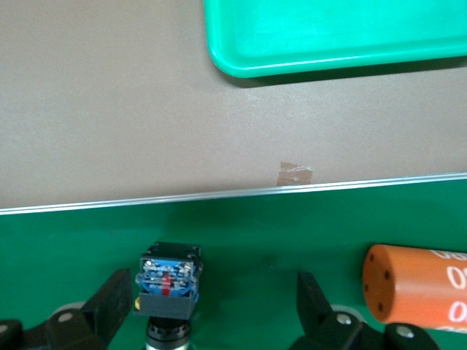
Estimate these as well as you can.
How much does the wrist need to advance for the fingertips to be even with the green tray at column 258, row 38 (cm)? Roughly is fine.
10
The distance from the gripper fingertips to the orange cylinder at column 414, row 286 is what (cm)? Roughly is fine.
11
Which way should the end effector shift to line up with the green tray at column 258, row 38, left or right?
right
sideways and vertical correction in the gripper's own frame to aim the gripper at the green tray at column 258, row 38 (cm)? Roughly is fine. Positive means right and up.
[3, 17]
